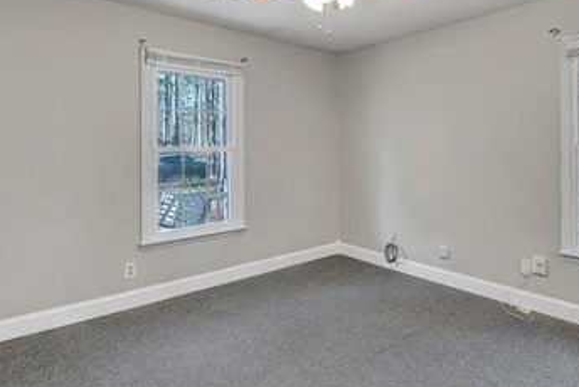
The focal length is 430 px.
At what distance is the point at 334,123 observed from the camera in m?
4.91

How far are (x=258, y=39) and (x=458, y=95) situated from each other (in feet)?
6.68

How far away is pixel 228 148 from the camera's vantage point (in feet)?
13.8

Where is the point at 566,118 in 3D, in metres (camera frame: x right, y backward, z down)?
(2.02, -2.83, -0.54)

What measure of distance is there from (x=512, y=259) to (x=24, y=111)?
3.74 meters

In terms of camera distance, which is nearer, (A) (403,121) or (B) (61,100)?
(B) (61,100)

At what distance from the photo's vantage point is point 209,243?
4.12 metres

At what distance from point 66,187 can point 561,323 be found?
3683 millimetres

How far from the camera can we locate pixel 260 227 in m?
4.44

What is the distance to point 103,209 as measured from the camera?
3.55 meters

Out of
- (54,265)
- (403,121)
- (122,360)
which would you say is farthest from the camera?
(403,121)

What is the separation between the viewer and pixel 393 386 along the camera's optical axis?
237 cm

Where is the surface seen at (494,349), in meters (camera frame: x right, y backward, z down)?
(1.30, -2.67, 0.97)

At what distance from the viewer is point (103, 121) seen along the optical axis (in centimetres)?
348

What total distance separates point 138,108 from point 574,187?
340 cm

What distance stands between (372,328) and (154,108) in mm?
2453

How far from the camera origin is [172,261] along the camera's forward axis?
154 inches

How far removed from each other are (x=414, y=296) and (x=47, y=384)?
2544 mm

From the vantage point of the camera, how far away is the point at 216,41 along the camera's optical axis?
13.0 ft

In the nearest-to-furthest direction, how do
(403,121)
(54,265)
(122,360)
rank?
(122,360), (54,265), (403,121)

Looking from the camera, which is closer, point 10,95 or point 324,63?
point 10,95

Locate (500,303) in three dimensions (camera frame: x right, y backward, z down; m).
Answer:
(1.72, -3.36, 0.88)
